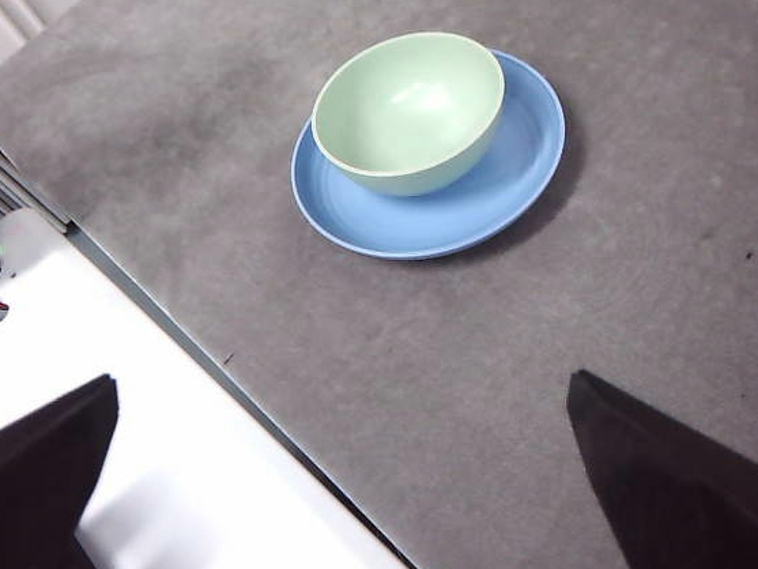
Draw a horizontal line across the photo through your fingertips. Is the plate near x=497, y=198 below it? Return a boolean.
False.
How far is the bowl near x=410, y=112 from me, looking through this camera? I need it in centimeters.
The bowl near x=410, y=112 sits about 47.8 cm away.
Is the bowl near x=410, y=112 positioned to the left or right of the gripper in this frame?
Right for the bowl near x=410, y=112.
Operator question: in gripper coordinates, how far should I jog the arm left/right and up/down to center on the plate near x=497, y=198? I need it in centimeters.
You'd move 10.6 cm to the right and 5.1 cm down.
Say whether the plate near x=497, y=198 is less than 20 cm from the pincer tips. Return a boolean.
false
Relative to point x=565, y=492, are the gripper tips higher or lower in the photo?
The gripper tips are higher in the photo.
